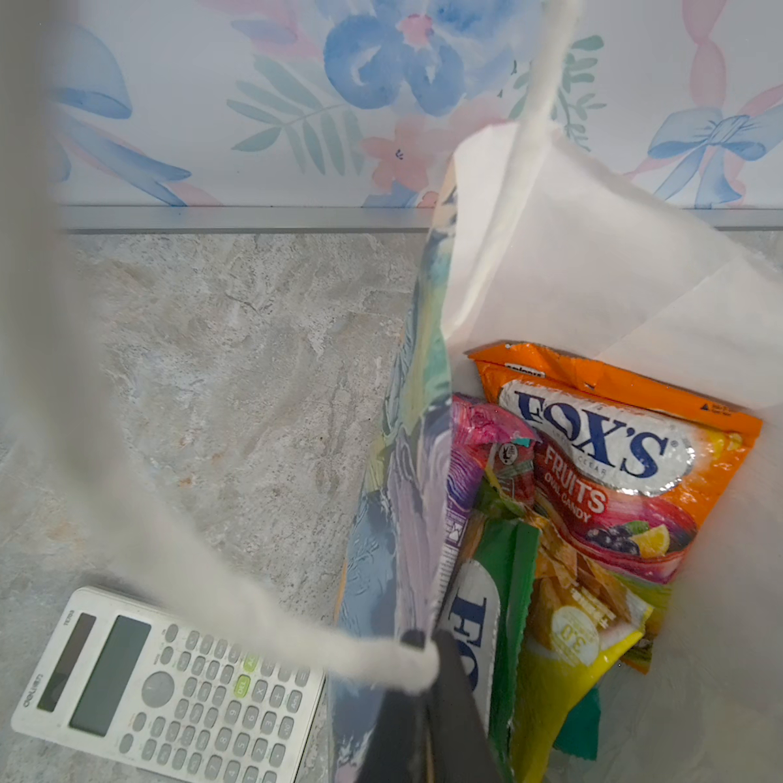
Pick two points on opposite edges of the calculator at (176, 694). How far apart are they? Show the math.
Real size ≈ 16.7 cm
Edge pixels: (42, 655), (308, 734)
Size in the image = √((308 − 42)² + (734 − 655)²) = 277 px
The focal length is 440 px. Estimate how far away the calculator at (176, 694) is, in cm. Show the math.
Depth = focal length × real size / size in the image = 440 × 16.7 / 277 = 26.5 cm
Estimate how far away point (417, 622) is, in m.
0.088
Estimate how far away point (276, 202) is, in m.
0.399
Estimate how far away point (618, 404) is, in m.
0.200
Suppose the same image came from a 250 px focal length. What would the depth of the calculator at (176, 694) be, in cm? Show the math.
Depth = focal length × real size / size in the image = 250 × 16.7 / 277 = 15.1 cm
